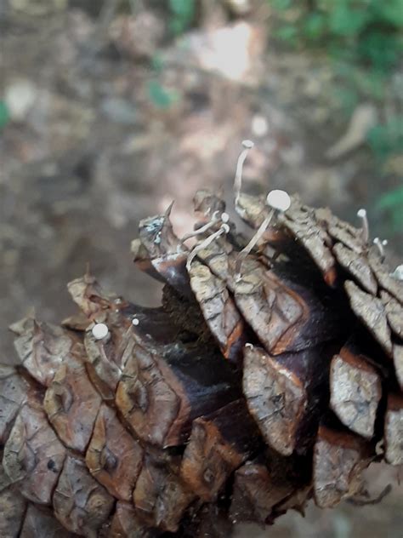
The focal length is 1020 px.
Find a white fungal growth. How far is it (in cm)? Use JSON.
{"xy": [241, 168], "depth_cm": 20.5}
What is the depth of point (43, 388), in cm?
21.2
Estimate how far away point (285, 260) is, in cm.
20.3
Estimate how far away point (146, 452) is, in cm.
19.9
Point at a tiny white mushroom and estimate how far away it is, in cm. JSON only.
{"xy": [275, 206], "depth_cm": 19.5}
